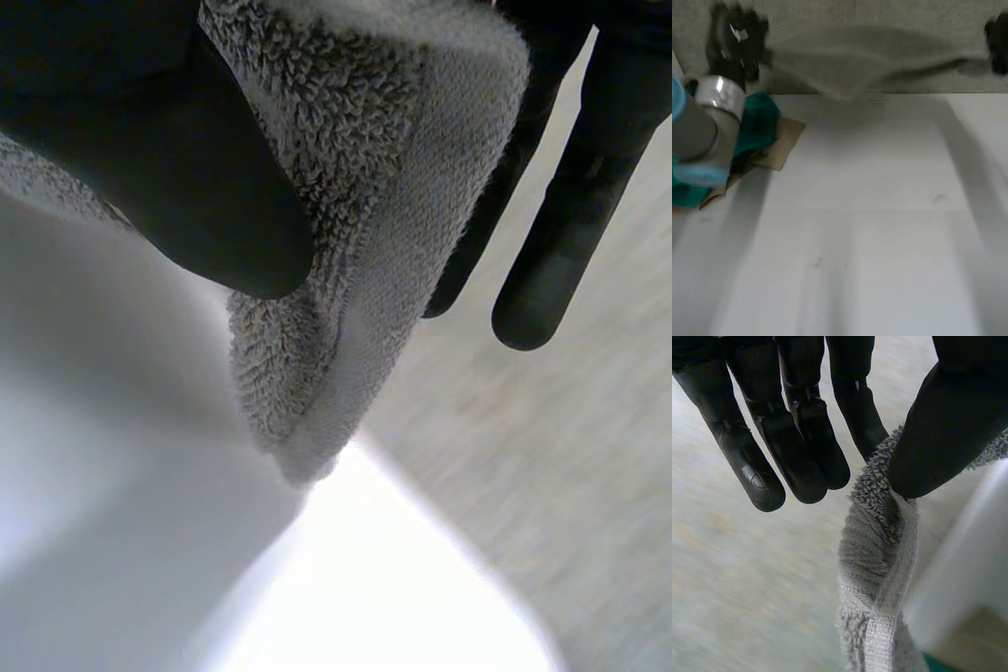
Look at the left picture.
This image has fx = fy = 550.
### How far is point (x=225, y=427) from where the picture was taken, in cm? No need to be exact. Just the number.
40

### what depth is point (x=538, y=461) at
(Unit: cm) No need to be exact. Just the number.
52

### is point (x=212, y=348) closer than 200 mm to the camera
No.

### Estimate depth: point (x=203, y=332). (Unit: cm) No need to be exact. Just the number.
47

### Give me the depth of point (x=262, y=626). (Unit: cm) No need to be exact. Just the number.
29

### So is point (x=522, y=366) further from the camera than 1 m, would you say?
No.

